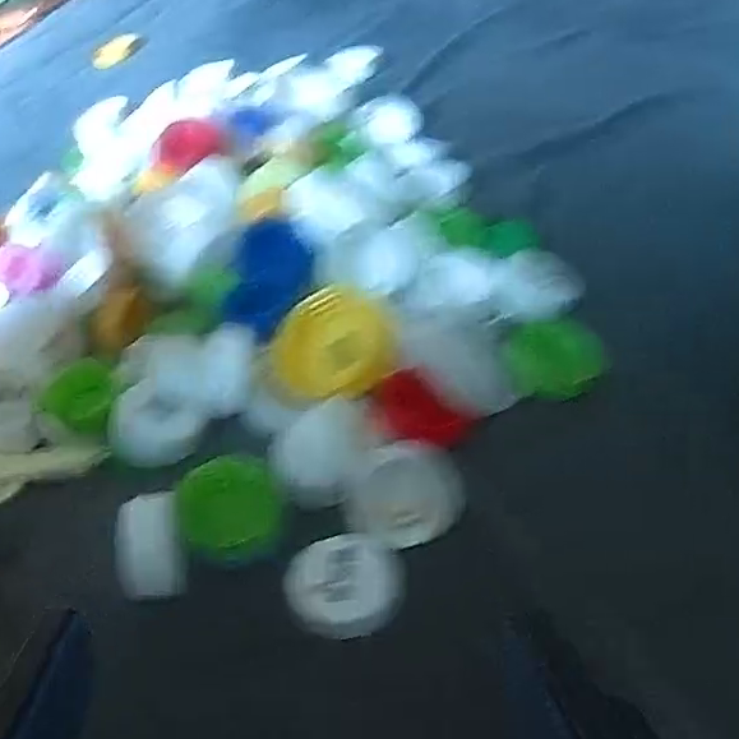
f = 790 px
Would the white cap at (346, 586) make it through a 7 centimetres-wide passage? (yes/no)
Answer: yes
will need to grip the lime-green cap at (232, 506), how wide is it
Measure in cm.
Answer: 3.2
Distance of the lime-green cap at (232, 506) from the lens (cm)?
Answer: 23.4
